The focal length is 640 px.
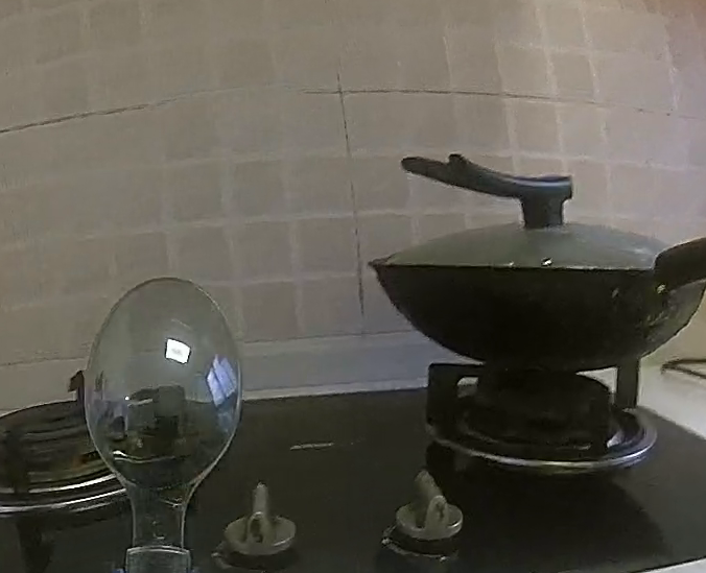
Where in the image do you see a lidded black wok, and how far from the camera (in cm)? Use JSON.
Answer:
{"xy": [526, 296], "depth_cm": 44.2}

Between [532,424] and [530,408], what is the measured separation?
0.01 m

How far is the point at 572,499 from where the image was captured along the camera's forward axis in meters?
0.41

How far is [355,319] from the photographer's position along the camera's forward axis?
80.8 cm

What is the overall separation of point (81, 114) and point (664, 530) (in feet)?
2.43

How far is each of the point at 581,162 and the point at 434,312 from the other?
478 mm

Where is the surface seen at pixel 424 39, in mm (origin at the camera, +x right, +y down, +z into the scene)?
(111, -325, 805)

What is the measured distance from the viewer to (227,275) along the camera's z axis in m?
0.78

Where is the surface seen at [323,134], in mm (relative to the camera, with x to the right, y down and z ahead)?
(-29, -189, 788)

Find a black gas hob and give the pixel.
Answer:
[265, 484]

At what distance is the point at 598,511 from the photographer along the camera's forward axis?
1.293ft

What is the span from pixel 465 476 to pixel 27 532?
31.7 cm

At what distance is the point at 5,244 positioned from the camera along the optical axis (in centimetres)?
72.0

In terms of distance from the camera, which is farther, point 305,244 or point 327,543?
point 305,244

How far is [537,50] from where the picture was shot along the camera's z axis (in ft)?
2.74

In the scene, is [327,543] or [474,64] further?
[474,64]

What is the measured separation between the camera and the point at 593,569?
0.32 m

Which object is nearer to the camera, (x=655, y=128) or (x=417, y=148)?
(x=417, y=148)

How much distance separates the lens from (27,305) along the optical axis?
28.71 inches
